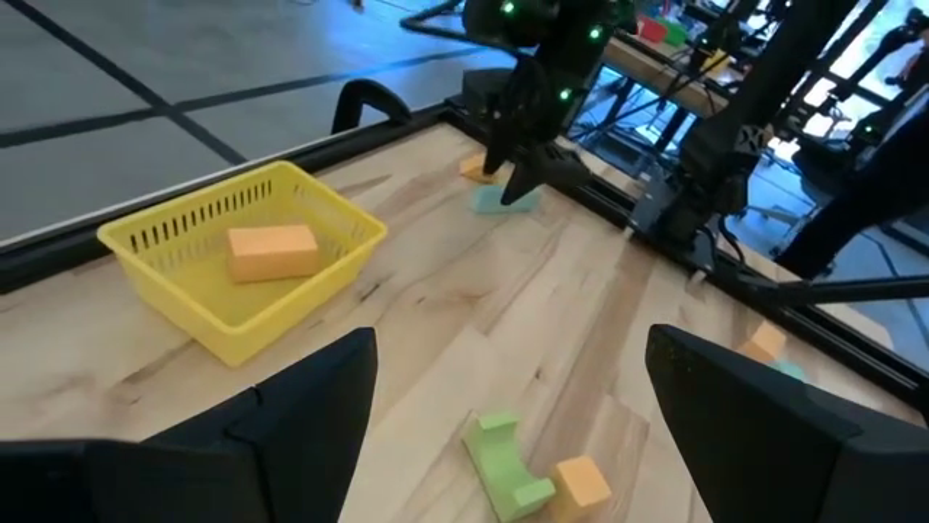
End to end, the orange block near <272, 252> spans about 60 millimeters.
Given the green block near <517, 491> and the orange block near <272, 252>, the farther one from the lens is the orange block.
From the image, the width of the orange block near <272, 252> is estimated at 39 millimeters.
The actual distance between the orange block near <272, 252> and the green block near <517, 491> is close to 236 millimeters.
